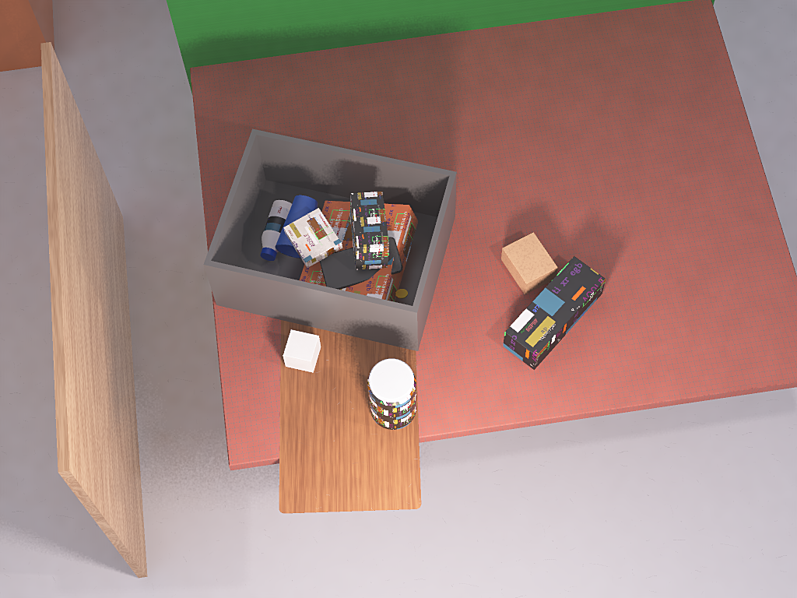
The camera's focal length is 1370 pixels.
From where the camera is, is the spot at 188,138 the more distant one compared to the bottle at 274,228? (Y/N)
Y

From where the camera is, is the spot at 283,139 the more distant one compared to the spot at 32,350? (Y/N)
N

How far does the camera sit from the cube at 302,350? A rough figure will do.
It's 2.5 meters away.

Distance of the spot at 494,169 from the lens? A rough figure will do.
Roughly 2.8 meters.

